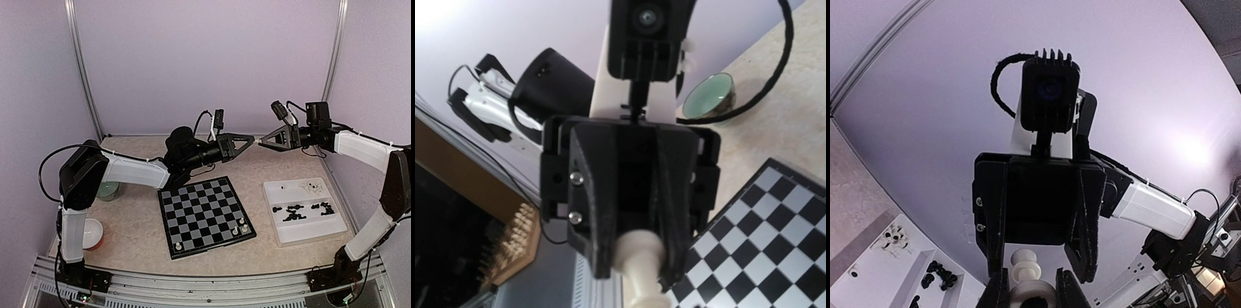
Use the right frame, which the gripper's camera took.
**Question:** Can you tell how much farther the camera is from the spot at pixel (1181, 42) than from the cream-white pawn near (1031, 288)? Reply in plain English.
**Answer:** Along the optical axis, the spot at pixel (1181, 42) lies beyond the cream-white pawn near (1031, 288) by 19.1 inches.

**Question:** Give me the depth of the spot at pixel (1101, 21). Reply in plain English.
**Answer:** From where the picture was taken, the spot at pixel (1101, 21) is about 21.6 inches away.

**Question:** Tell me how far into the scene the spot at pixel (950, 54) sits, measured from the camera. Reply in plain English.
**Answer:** The spot at pixel (950, 54) lies at roughly 21.1 inches from the camera.

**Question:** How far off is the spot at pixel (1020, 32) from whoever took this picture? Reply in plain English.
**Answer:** The spot at pixel (1020, 32) is at a depth of 21.3 inches.

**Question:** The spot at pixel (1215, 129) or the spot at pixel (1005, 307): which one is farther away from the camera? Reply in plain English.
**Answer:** From the camera's viewpoint, the farther of the spot at pixel (1215, 129) and the spot at pixel (1005, 307) is the spot at pixel (1215, 129).

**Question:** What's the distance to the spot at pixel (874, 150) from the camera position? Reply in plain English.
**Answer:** Looking through the camera, the spot at pixel (874, 150) is about 21.6 inches away.

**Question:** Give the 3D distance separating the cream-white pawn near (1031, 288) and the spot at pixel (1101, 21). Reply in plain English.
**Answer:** In the real scene, the cream-white pawn near (1031, 288) and the spot at pixel (1101, 21) are separated by 24.6 inches, point to point.

